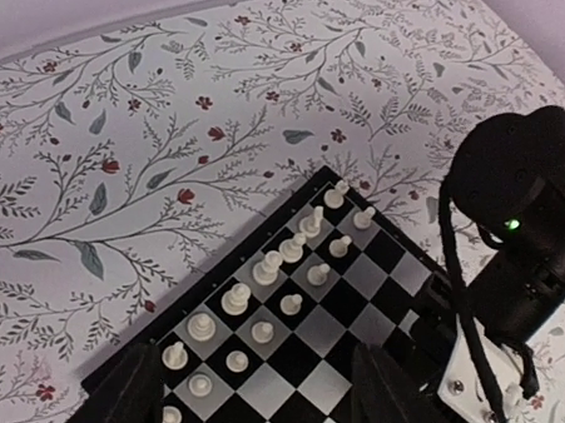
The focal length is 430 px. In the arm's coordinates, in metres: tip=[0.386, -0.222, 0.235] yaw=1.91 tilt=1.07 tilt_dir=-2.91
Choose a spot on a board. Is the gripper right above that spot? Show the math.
Board: at (383, 293)
Spot straight below the gripper: (202, 395)
Offset right in the image ≈ 0.147 m
Offset up in the image ≈ 0.082 m
Image right, in the arm's axes = (cos(yaw), sin(yaw)) = (cos(1.91), sin(1.91)) = (-0.333, 0.943)
Image up, in the arm's axes = (-sin(yaw), cos(yaw)) = (-0.943, -0.333)
Move = offset right × image right + offset up × image up = 0.147 × (-0.333, 0.943) + 0.082 × (-0.943, -0.333) = (-0.126, 0.111) m
Target = tip + move = (0.386, -0.222) + (-0.126, 0.111) = (0.260, -0.111) m
Distance to move = √((-0.126)² + 0.111²) = 0.168 m
Lined up (within 0.02 m)? 0.168 ≥ 0.02, so no
